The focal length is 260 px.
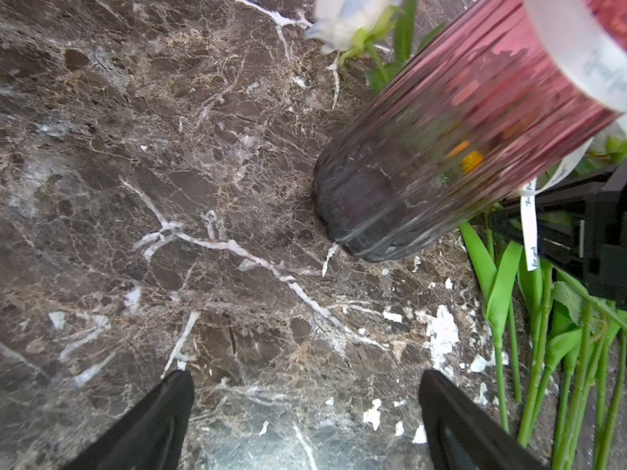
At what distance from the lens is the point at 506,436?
6.8cm

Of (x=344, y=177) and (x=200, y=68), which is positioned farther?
(x=200, y=68)

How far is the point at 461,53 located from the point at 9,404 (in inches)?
10.52

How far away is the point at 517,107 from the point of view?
90 mm

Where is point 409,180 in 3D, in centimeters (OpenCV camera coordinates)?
(4.7, -2.5, 13.1)

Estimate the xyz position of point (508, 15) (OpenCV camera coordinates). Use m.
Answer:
(0.061, -0.065, 0.085)

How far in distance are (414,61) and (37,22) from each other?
0.879ft

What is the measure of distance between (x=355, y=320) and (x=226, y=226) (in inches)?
4.78

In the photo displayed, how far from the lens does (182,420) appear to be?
3.32 inches

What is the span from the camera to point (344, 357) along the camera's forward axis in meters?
0.201

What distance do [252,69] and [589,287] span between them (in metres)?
0.302

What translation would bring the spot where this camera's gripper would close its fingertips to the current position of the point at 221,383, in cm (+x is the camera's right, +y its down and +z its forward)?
(-5.8, 4.1, 7.6)

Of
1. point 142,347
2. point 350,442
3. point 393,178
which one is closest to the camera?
point 393,178

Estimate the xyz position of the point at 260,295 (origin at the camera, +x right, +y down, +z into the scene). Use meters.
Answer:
(-0.039, 0.041, 0.192)

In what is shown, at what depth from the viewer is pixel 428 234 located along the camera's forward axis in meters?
0.158

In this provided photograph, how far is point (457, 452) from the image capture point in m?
0.082

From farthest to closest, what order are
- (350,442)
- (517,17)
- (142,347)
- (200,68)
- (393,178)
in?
(200,68) → (350,442) → (142,347) → (393,178) → (517,17)

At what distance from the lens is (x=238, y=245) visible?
0.640ft

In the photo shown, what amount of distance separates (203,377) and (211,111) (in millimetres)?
187

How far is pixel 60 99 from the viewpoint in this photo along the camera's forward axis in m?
0.179

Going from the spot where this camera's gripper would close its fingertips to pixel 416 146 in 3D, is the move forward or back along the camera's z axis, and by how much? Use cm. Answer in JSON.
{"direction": "forward", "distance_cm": 2.4}

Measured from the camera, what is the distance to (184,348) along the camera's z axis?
0.169 metres

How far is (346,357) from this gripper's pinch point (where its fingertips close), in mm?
116

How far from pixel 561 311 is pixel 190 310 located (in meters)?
0.333

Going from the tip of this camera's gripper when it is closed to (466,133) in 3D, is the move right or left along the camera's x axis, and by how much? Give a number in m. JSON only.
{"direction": "right", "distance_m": 0.062}

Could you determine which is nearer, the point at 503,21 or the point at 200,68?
the point at 503,21

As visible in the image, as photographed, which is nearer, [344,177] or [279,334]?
[344,177]
